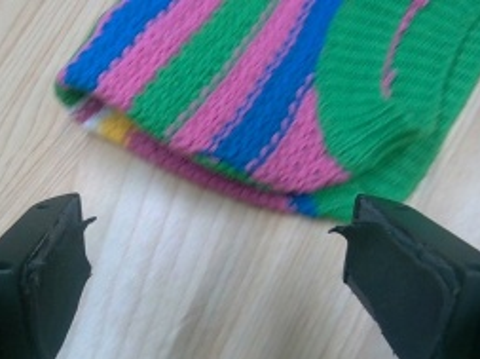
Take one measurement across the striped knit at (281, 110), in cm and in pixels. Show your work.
Actual span ≈ 13.9 cm
Edge pixels: (73, 110), (458, 110)
Span in pixels = 458 - 73 = 385 px
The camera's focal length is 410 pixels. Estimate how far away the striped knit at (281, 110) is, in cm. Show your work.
Distance from the camera = focal length × actual span / span in pixels = 410 × 13.9 / 385 = 14.8 cm
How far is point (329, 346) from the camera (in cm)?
12.4
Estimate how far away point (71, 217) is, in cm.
9.9
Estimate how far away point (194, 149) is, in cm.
13.3
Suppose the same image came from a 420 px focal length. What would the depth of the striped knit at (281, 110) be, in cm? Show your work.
Distance from the camera = focal length × actual span / span in pixels = 420 × 13.9 / 385 = 15.2 cm
